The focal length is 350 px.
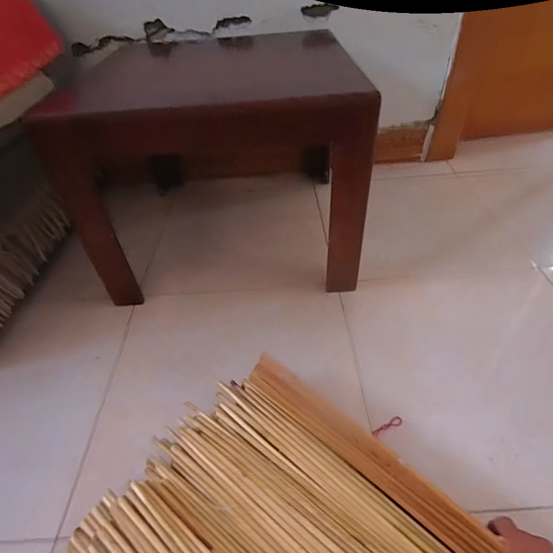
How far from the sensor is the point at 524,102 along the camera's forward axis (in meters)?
1.274

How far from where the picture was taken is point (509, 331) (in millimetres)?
700

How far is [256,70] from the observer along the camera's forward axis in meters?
1.031

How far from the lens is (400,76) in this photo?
1068 millimetres

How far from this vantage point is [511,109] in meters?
1.290

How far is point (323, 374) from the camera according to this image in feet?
2.304

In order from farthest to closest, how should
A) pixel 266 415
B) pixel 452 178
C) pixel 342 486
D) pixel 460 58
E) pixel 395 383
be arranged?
pixel 452 178
pixel 460 58
pixel 395 383
pixel 266 415
pixel 342 486

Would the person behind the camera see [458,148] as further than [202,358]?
Yes

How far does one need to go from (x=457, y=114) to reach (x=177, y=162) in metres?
0.934

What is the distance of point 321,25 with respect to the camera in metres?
0.967

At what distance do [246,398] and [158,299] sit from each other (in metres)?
0.362

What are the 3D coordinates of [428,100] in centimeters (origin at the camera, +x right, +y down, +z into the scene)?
(47.4, -55.0, 110.3)

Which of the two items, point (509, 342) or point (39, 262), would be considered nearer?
point (509, 342)

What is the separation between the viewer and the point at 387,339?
2.425 feet

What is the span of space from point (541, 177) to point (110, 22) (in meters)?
1.380

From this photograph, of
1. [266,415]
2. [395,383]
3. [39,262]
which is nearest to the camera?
[266,415]

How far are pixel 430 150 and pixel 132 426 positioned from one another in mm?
1218

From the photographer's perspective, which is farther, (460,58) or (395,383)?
(460,58)

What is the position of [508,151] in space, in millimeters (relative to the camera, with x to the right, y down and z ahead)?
(836, -451, 1275)

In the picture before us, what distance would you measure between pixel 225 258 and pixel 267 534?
0.627m

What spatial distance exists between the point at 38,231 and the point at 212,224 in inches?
17.34

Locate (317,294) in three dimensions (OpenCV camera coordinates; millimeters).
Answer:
(99, 43, 852)

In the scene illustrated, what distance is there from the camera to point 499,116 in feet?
4.279
